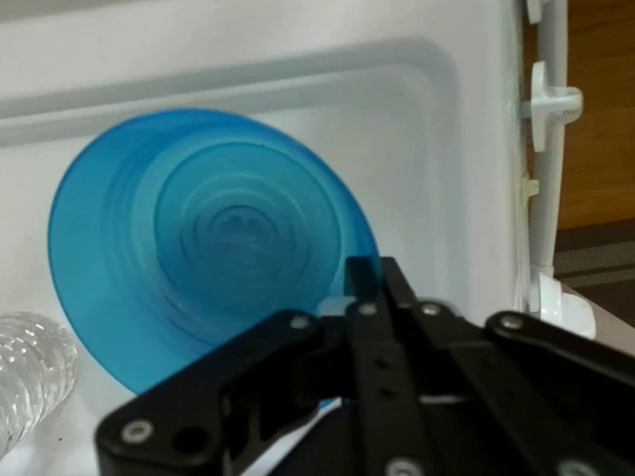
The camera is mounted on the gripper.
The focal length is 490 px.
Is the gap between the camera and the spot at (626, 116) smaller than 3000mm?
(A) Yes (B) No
A
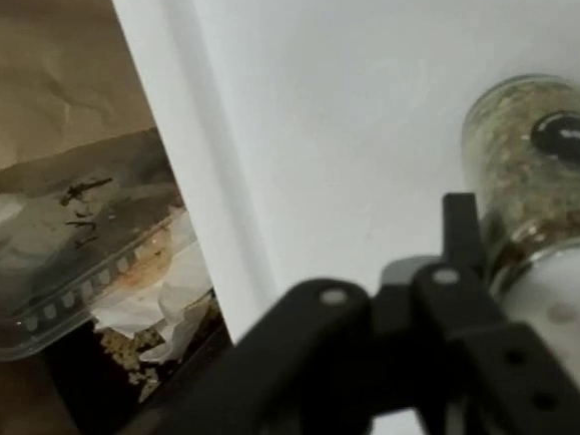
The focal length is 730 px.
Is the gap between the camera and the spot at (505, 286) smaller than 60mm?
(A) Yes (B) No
B
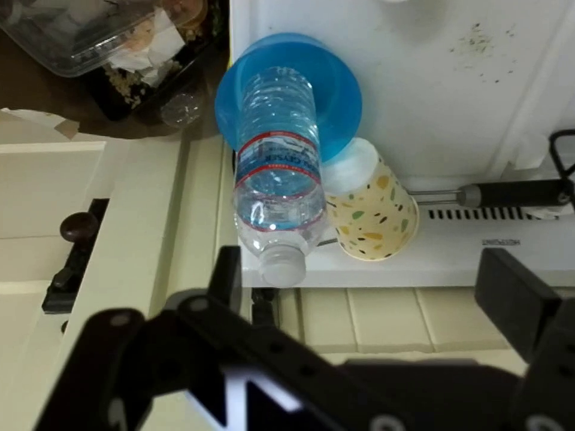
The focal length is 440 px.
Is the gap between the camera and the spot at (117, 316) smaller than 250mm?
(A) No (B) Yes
B
